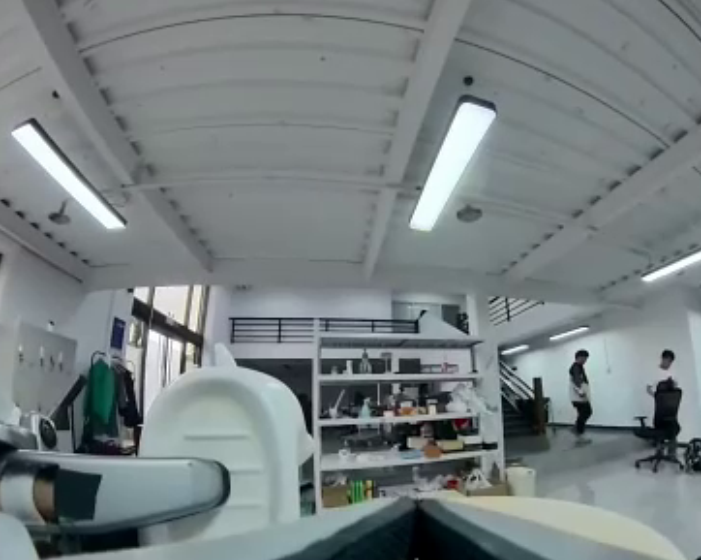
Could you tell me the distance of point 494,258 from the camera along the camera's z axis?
3.34 meters

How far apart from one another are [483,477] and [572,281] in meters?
3.23

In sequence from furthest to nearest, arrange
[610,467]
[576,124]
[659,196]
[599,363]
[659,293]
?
[599,363]
[659,293]
[610,467]
[659,196]
[576,124]

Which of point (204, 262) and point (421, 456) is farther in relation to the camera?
point (204, 262)

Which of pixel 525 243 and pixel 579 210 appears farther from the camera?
pixel 525 243

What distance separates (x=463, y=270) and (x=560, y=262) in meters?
1.29

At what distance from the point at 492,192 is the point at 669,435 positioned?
367.8 centimetres

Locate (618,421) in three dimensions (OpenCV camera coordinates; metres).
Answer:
(4.567, 2.234, 3.225)

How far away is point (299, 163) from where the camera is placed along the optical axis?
2.23 metres

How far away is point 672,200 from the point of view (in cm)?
174.5

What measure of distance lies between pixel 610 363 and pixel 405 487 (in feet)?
14.20

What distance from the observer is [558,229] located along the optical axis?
101.53 inches

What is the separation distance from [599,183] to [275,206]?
2.77 meters

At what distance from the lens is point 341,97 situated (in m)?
1.70

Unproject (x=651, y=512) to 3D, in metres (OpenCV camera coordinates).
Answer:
(2.544, 1.888, 1.100)

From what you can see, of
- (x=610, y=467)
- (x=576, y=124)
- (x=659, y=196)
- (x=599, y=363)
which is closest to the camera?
(x=576, y=124)

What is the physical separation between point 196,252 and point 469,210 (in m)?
2.69

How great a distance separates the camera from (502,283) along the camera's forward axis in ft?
11.78

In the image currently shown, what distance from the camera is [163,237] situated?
3044 mm

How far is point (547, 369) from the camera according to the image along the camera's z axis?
4977mm

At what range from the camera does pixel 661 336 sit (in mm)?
2902

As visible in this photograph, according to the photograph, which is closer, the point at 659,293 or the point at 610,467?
the point at 610,467

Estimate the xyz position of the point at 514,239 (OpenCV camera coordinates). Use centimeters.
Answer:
(173.8, -51.5, 289.2)
